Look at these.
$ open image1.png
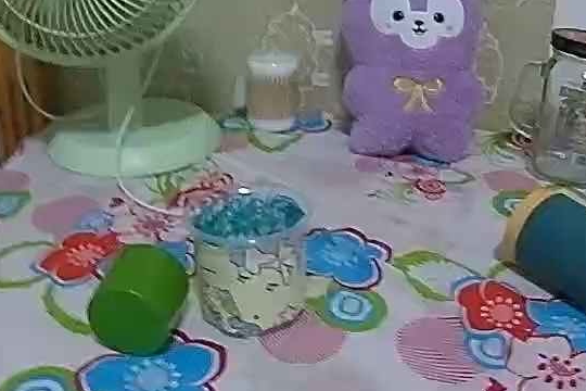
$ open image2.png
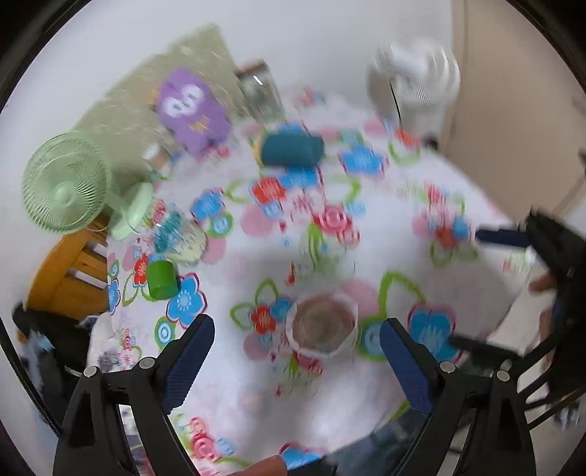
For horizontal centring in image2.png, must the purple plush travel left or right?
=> right
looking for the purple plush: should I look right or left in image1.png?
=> right
